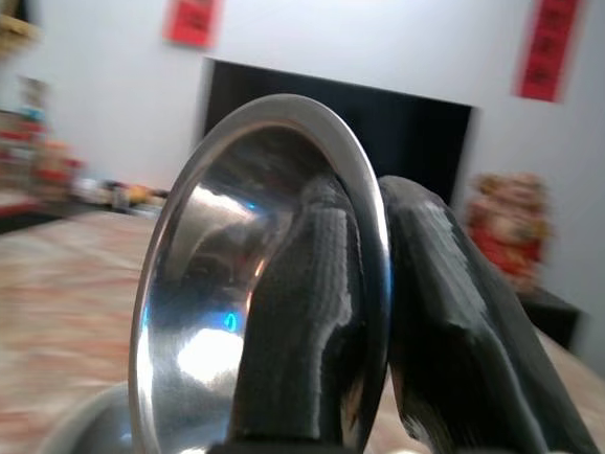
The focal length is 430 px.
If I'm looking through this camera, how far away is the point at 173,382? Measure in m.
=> 0.15m
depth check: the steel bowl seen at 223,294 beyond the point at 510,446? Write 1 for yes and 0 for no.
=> 1
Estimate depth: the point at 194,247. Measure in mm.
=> 165mm
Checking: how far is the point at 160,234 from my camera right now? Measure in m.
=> 0.16m
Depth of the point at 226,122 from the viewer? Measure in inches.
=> 6in
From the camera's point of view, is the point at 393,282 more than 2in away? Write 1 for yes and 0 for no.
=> 1
